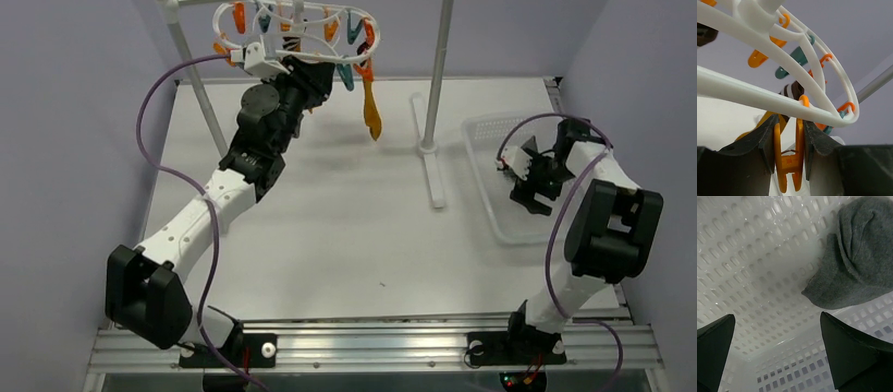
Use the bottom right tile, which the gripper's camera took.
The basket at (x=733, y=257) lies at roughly 152 mm from the camera.
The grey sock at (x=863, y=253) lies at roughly 129 mm from the camera.
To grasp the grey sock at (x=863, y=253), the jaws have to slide right.
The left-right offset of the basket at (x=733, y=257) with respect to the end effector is 41 mm to the left.
